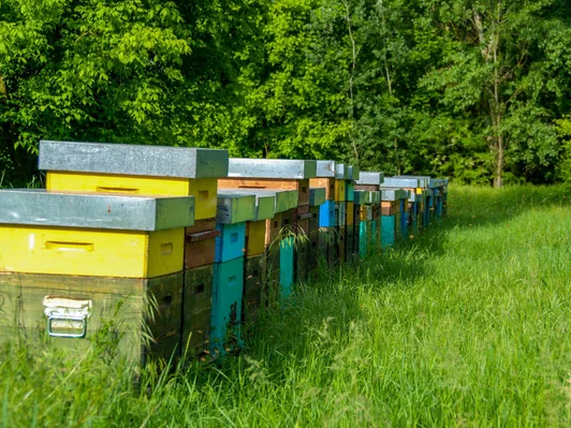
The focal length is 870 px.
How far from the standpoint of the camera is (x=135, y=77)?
13.0 m

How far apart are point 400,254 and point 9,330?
649 centimetres

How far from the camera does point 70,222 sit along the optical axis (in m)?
3.46

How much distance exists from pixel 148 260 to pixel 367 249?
645cm

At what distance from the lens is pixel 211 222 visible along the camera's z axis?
4.34 m

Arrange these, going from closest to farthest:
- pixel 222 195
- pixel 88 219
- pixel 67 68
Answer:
pixel 88 219
pixel 222 195
pixel 67 68

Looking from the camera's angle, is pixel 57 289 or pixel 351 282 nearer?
pixel 57 289

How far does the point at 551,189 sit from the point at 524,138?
1.95 meters

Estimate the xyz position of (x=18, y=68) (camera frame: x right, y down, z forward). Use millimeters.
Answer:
(-3945, -2159, 12902)

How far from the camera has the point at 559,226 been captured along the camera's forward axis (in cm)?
1356

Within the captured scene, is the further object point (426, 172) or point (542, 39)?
point (426, 172)

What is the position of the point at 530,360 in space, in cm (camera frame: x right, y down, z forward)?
(121, 72, 427)

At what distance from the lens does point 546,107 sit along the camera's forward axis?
33227mm

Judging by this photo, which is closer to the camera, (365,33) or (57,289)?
(57,289)

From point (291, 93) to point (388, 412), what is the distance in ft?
103

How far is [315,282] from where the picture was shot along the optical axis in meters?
7.15

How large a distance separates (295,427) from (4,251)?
1368 mm

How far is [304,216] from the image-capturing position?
22.3ft

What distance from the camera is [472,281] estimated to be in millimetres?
7330

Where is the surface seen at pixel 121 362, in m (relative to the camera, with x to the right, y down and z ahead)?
(-0.59, 0.53, 3.13)

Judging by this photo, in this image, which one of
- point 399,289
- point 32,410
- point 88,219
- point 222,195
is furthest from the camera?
point 399,289

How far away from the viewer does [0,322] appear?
3537 mm

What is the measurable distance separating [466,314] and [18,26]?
7954 millimetres
